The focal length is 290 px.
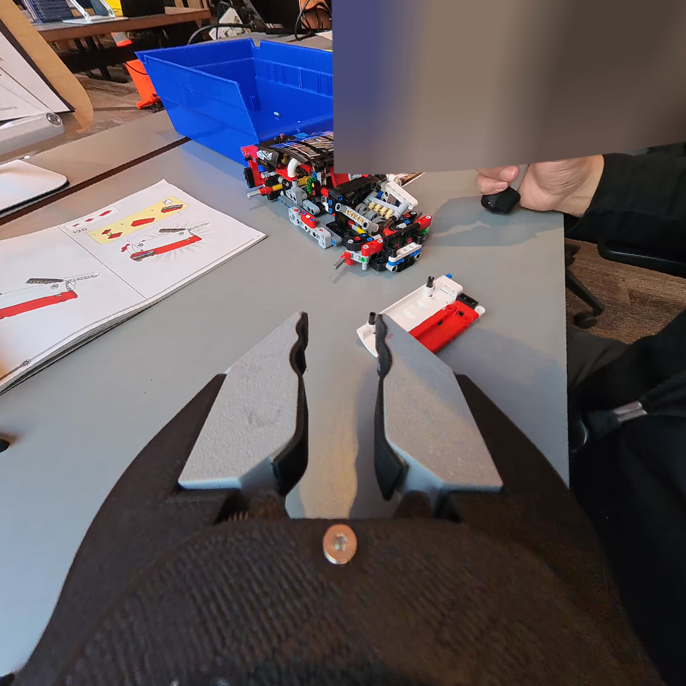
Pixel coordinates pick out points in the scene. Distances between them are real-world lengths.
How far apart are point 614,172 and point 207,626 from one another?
17.82 inches

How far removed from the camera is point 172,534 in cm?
5.4

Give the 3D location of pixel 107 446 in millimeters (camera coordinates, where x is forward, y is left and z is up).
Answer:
(174, 143, -63)

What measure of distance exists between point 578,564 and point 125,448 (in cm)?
21.3

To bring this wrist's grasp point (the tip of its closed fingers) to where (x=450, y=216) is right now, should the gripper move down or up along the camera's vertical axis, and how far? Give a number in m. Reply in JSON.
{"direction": "up", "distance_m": 0.135}

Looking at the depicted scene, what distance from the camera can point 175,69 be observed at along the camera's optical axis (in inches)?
15.22

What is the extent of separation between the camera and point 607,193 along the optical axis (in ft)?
1.007

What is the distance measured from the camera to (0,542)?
0.144m

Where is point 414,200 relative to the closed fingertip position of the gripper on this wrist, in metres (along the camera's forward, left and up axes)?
(0.130, -0.071, 0.125)

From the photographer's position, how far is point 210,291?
0.259 meters

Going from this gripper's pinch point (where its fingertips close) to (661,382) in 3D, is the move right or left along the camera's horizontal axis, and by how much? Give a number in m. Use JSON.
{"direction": "right", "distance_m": 0.230}

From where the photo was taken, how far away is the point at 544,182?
0.302 meters

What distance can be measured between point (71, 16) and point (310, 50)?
1719 millimetres

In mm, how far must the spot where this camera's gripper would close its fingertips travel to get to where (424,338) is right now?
92

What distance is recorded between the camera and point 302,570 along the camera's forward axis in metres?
0.047

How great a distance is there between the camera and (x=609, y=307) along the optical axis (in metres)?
1.189

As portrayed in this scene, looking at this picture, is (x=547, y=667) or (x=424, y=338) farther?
(x=424, y=338)

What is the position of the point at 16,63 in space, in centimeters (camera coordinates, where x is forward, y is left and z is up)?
(31.4, 35.7, 30.5)

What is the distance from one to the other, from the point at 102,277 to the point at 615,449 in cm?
44.3

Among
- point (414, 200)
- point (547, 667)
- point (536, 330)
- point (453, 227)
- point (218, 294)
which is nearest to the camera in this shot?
point (547, 667)

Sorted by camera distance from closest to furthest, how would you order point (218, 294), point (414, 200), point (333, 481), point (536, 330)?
point (333, 481), point (536, 330), point (218, 294), point (414, 200)

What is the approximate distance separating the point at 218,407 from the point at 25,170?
0.587 meters

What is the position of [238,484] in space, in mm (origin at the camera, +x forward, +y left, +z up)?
(63, 23, -31)

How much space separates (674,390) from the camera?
0.613 feet

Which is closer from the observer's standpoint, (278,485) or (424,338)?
(278,485)

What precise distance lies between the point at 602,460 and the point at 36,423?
39.0 cm

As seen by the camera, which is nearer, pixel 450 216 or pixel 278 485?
pixel 278 485
